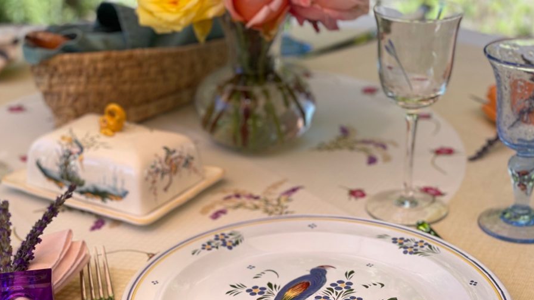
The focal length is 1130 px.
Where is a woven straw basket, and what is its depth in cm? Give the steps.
Location: (126, 80)
Endpoints: (40, 89), (223, 63)
Size in pixels = √((223 − 40)² + (89 − 63)²) = 185 px
True size ≈ 19.7 cm
Distance = focal length × true size / size in pixels = 1130 × 19.7 / 185 = 120.3 cm
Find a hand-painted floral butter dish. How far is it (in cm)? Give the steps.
Location: (115, 169)
Endpoints: (7, 176), (221, 176)
Size in pixels = 221 − 7 = 214 px
True size ≈ 20.0 cm
Distance = focal length × true size / size in pixels = 1130 × 20.0 / 214 = 105.6 cm
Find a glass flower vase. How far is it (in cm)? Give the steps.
Location: (253, 94)
Endpoints: (236, 22), (266, 149)
Size in pixels = √((266 − 236)² + (149 − 22)²) = 130 px
True size ≈ 13.3 cm
Distance = focal length × true size / size in pixels = 1130 × 13.3 / 130 = 115.6 cm
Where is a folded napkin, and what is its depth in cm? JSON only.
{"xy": [44, 257], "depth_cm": 91.2}
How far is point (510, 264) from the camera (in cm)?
94.4
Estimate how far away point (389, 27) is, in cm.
97.8
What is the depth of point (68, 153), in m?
1.056
